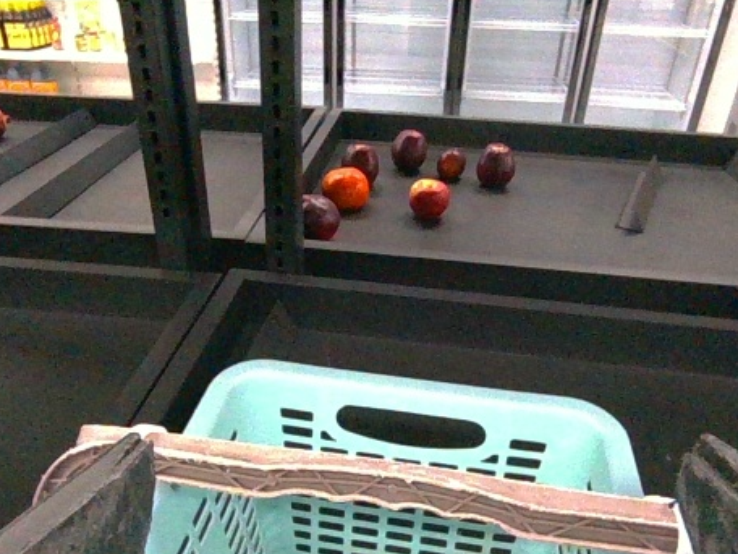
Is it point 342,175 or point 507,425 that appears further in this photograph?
point 342,175

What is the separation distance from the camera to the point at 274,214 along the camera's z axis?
2.715 ft

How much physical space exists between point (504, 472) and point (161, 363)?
1.290ft

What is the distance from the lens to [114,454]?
9.0 centimetres

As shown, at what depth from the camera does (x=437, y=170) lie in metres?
1.409

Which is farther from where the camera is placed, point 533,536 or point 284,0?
point 284,0

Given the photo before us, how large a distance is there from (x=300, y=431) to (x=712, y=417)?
505mm

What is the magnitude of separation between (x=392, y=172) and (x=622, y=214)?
48.9 centimetres

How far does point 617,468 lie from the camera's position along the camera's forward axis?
39.5 centimetres

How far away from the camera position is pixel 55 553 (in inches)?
2.86

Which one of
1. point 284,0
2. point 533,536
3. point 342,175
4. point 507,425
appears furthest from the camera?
point 342,175

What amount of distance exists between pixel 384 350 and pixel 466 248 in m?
0.352

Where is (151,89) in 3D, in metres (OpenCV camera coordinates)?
(-0.255, -0.218, 0.763)

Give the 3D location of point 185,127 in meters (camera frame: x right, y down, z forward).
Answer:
(-0.230, -0.187, 0.817)

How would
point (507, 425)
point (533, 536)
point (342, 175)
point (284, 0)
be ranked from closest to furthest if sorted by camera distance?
point (533, 536) < point (507, 425) < point (284, 0) < point (342, 175)

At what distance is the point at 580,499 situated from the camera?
308 mm

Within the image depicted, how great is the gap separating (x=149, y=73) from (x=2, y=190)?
0.763 metres

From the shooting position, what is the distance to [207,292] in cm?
82.9

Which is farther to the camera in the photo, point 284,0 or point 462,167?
point 462,167

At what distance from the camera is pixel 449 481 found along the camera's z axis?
30.6cm

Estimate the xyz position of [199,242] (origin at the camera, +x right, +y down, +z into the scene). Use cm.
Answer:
(-23.6, -4.8, 90.1)

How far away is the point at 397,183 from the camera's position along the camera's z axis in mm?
1393

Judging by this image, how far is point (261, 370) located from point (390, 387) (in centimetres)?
9.5
